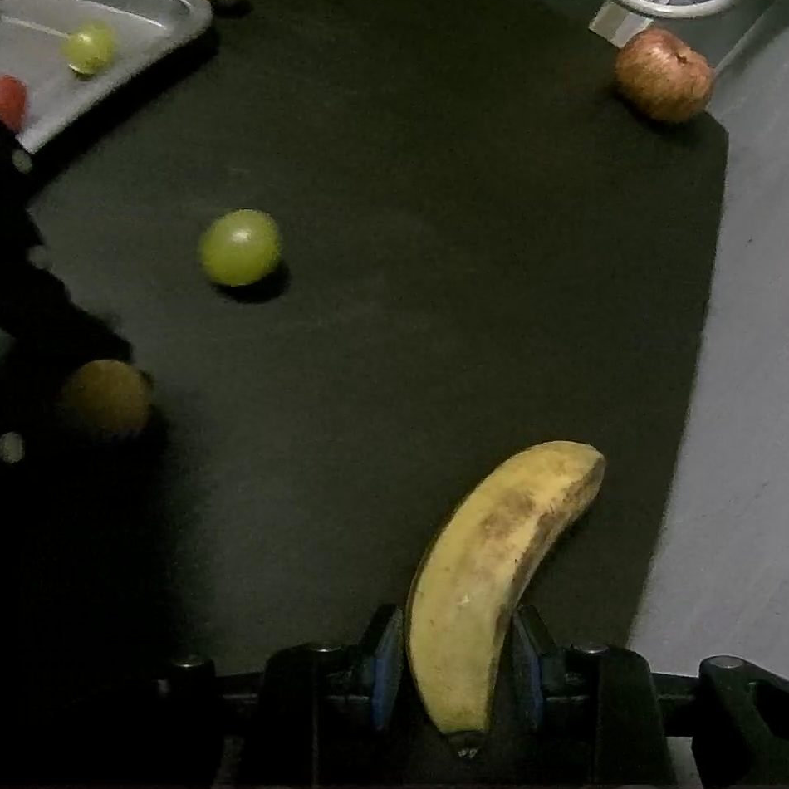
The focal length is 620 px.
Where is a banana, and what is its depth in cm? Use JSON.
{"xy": [471, 581], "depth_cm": 14.3}
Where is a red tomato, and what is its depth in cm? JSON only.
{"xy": [4, 94], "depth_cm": 15.8}
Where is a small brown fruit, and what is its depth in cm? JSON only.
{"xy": [664, 79], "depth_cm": 31.2}
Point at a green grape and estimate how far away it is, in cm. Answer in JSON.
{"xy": [240, 247], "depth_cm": 18.2}
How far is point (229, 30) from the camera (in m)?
0.246
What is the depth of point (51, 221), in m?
0.179
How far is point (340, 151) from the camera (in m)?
0.239
